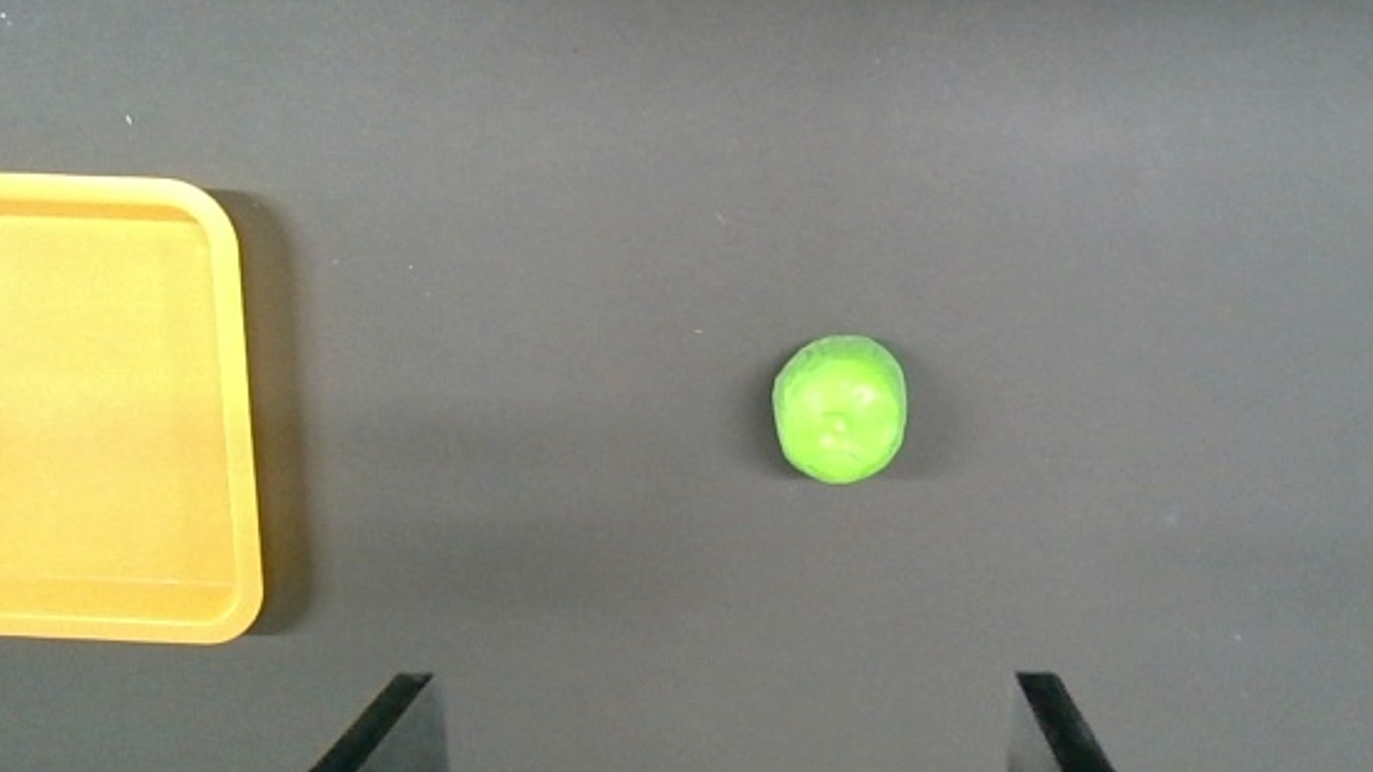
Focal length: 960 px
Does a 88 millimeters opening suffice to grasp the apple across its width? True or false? true
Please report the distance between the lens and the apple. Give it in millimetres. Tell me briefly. Roughly 468 millimeters from the viewpoint.
